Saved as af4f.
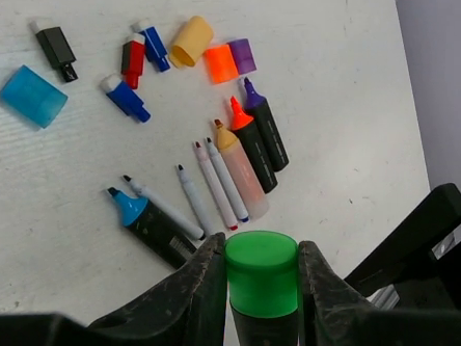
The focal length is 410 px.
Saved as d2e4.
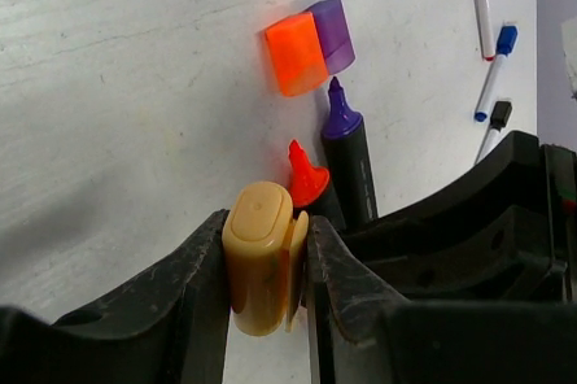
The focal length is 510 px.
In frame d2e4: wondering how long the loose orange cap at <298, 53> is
Best guess, 33 millimetres.
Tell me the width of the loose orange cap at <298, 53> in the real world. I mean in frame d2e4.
23 millimetres
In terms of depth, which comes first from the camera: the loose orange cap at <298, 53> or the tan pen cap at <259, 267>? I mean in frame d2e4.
The closer one is the tan pen cap.
